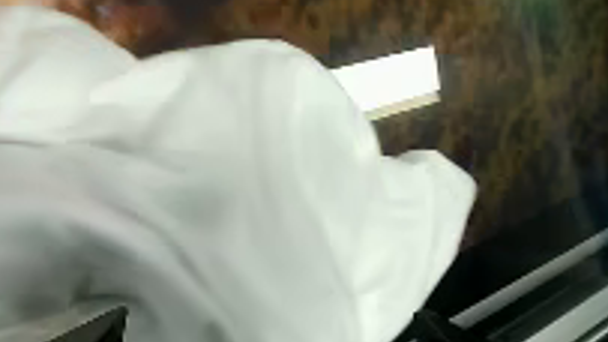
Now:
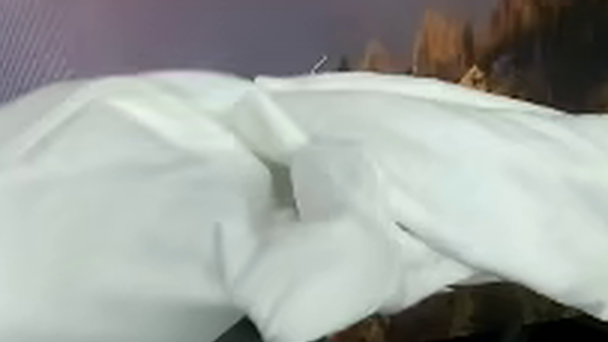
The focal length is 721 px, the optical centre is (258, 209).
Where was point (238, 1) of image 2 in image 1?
out of view
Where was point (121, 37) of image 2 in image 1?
out of view
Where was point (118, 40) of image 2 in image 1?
out of view
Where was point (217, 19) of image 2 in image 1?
out of view
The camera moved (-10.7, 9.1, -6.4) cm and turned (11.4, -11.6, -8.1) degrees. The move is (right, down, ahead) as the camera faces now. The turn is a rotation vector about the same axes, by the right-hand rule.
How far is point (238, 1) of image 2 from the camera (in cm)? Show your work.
Match in image 1: out of view, so can't triangulate
Depth by eye ≈ 31.9 cm
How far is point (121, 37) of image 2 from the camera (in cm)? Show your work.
Match in image 1: out of view, so can't triangulate
Depth by eye ≈ 29.9 cm
